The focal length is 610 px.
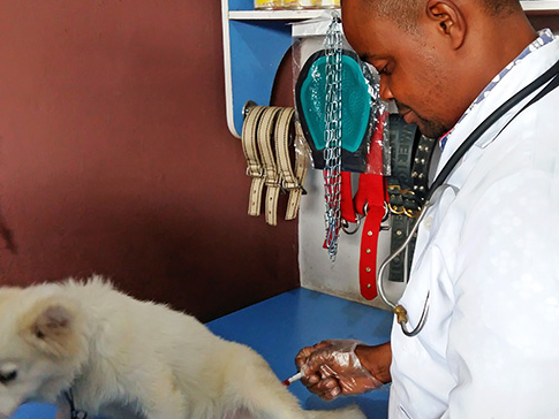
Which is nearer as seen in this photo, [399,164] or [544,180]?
[544,180]

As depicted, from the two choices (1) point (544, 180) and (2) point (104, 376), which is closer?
(1) point (544, 180)

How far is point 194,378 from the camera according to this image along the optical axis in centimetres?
120

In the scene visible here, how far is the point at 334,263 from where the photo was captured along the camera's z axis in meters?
1.82

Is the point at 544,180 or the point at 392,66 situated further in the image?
the point at 392,66

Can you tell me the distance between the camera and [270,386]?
1.18 metres

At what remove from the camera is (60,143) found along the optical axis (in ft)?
4.34

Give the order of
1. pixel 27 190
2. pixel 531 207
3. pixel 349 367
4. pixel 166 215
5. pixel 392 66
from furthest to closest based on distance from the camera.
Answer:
pixel 166 215 → pixel 27 190 → pixel 349 367 → pixel 392 66 → pixel 531 207

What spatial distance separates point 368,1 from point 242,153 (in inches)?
41.2

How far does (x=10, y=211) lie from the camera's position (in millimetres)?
1277

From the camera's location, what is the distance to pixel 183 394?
116 cm

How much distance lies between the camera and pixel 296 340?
1.54 meters

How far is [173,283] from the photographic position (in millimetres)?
1577

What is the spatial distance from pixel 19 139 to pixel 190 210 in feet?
1.50

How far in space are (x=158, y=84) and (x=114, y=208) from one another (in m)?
0.31

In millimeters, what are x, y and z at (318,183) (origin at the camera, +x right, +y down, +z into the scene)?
(114, -75, 1760)

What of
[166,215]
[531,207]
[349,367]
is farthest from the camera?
[166,215]

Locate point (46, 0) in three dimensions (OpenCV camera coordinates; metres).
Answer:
(-0.47, -0.42, 1.26)

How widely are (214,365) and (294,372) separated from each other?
0.21 m

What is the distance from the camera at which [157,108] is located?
57.8 inches

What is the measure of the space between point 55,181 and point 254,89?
0.53 m

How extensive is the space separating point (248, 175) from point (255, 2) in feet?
1.41

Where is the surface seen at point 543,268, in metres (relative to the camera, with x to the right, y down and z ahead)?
(0.23, 0.05, 0.51)
